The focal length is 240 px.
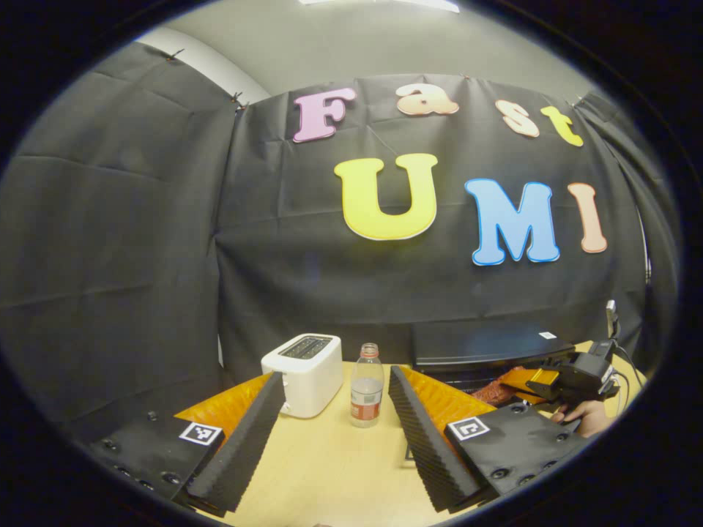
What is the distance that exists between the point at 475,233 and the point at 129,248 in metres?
1.07

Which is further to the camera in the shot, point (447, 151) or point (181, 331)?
point (447, 151)

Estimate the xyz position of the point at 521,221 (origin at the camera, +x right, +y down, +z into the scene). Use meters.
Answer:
(0.605, -0.169, 0.653)

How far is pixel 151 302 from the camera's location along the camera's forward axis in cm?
49.5

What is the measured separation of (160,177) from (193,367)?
758 mm

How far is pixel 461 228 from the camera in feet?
2.30

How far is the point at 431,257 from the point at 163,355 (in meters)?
0.93

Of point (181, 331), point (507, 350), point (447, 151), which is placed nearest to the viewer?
point (507, 350)

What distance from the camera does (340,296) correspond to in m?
0.76

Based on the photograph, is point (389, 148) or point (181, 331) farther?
point (389, 148)

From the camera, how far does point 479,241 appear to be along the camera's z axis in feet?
2.25

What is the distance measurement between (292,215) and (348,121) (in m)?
0.54

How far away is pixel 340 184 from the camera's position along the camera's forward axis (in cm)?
79.1

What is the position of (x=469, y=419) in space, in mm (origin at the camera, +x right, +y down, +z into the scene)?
(52, 73, 67)

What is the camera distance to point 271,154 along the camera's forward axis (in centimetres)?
86.5

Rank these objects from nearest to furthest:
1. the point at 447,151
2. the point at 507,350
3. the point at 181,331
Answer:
the point at 507,350, the point at 181,331, the point at 447,151

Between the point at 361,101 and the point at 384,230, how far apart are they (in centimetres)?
73.3

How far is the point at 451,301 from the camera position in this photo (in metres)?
0.70

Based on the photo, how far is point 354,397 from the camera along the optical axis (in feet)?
1.35

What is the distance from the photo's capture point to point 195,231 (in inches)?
27.06

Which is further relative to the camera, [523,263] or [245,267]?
[245,267]

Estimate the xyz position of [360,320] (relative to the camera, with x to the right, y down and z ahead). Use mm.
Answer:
(32, 214, 748)

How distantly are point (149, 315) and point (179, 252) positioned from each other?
261 millimetres
